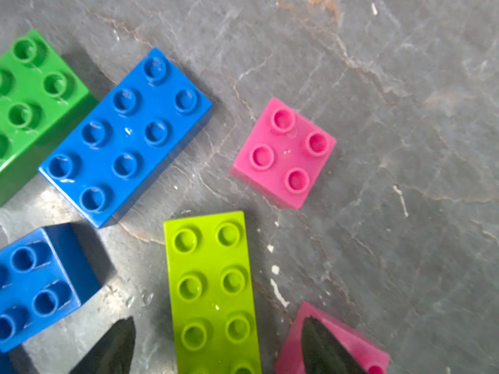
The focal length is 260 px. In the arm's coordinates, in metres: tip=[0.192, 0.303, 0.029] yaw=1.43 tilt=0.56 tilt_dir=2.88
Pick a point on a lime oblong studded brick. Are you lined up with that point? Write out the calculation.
Lime oblong studded brick: pixel (207, 249)
Spot straight below the gripper: (221, 329)
Offset right in the image ≈ -0.005 m
Offset up in the image ≈ 0.029 m
Image right, in the arm's axes = (cos(yaw), sin(yaw)) = (cos(1.43), sin(1.43)) = (0.140, 0.990)
Image up, in the arm's axes = (-sin(yaw), cos(yaw)) = (-0.990, 0.140)
Move = offset right × image right + offset up × image up = -0.005 × (0.140, 0.990) + 0.029 × (-0.990, 0.140) = (-0.029, -0.001) m
New position = tip + move = (0.192, 0.303) + (-0.029, -0.001) = (0.163, 0.302) m
Length of the move = √((-0.029)² + (-0.001)²) = 0.029 m
Lined up (within 0.02 m)? 0.029 ≥ 0.02, so no
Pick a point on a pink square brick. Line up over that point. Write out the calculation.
Pink square brick: pixel (285, 153)
Spot straight below the gripper: (221, 329)
Offset right in the image ≈ 0.025 m
Offset up in the image ≈ 0.063 m
Image right, in the arm's axes = (cos(yaw), sin(yaw)) = (cos(1.43), sin(1.43)) = (0.140, 0.990)
Image up, in the arm's axes = (-sin(yaw), cos(yaw)) = (-0.990, 0.140)
Move = offset right × image right + offset up × image up = 0.025 × (0.140, 0.990) + 0.063 × (-0.990, 0.140) = (-0.059, 0.034) m
New position = tip + move = (0.192, 0.303) + (-0.059, 0.034) = (0.133, 0.337) m
Length of the move = √((-0.059)² + 0.034²) = 0.068 m
Lined up to begin with (within 0.02 m)? 0.068 ≥ 0.02, so no
